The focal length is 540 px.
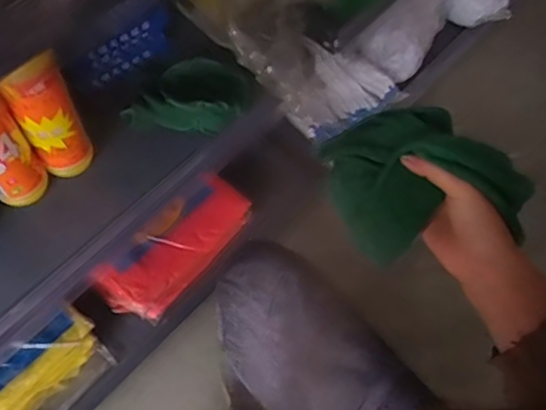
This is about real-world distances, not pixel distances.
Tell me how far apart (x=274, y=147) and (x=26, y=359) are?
53.9 cm

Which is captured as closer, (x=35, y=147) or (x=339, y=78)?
(x=35, y=147)

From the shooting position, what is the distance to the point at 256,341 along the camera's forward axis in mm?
538

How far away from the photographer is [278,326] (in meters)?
0.530

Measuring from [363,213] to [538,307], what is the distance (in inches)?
6.24

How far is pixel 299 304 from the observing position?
0.531 m

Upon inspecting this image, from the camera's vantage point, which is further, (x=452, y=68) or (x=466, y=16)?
(x=452, y=68)

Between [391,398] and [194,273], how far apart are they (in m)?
0.385

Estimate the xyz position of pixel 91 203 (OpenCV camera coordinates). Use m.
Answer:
(-0.226, -0.001, 0.674)

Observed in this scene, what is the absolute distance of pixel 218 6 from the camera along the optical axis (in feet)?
2.127

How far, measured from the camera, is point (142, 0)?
62.9 cm

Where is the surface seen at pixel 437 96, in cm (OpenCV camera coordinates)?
(43.3, -28.6, 144.6)

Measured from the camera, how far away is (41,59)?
478 mm

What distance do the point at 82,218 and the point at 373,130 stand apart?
384 mm

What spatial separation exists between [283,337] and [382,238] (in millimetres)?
137

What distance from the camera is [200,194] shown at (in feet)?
2.844

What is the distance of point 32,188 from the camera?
0.578 metres

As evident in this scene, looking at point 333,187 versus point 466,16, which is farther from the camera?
point 466,16

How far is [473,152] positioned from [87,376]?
63.1cm

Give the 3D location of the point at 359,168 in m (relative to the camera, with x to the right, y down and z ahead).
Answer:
(0.076, -0.032, 0.483)

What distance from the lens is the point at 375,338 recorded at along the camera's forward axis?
1.847 ft

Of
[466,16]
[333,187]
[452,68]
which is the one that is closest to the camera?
[333,187]

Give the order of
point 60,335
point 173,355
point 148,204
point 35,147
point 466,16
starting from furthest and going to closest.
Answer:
point 466,16, point 173,355, point 148,204, point 60,335, point 35,147
